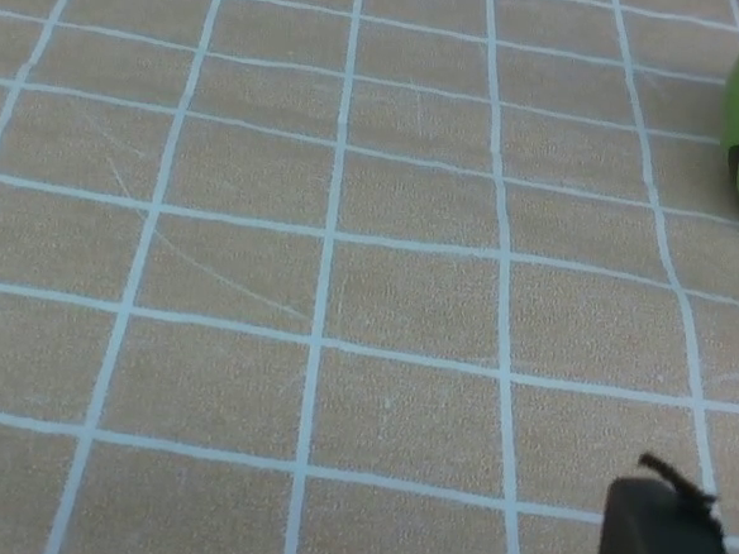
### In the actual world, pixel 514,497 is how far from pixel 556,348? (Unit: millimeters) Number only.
51

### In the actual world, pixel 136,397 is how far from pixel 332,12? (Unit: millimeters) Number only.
191

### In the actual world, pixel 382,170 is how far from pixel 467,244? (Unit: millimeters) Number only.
38

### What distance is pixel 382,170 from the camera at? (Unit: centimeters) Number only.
34.4

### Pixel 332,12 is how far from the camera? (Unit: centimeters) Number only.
40.5

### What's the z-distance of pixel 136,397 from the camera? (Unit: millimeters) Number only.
264

